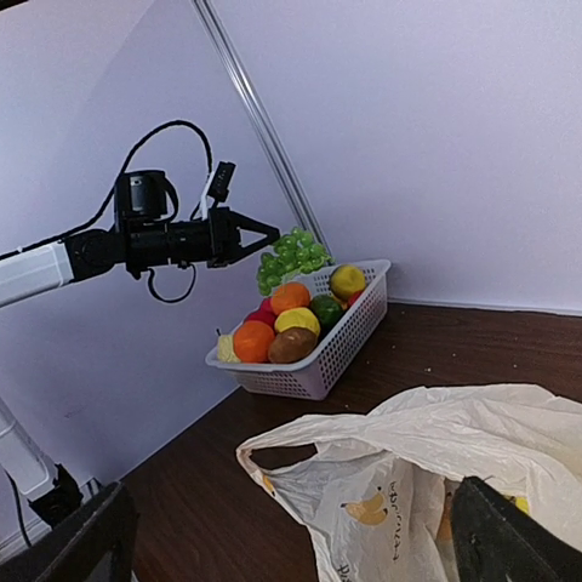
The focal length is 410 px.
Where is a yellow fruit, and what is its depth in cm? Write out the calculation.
Location: (295, 318)
Edges: (276, 319), (320, 323)
Size in pixels = √((320 − 276)² + (323 − 319)²) = 44 px
True size ≈ 7.3 cm
Depth = focal length × true size ÷ size in pixels = 410 × 7.3 ÷ 44 = 68.0 cm
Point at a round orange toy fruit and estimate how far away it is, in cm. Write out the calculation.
Location: (254, 336)
Edges: (246, 361), (258, 322)
Size in pixels = √((258 − 246)² + (361 − 322)²) = 41 px
True size ≈ 6.9 cm
Depth = focal length × true size ÷ size in pixels = 410 × 6.9 ÷ 41 = 69.0 cm
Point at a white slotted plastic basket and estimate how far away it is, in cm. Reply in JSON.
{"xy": [308, 378], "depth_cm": 63.3}
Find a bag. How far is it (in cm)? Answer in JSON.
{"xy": [372, 491], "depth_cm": 31.8}
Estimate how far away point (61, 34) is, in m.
0.628
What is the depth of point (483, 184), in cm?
60.0
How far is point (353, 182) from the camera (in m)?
0.819
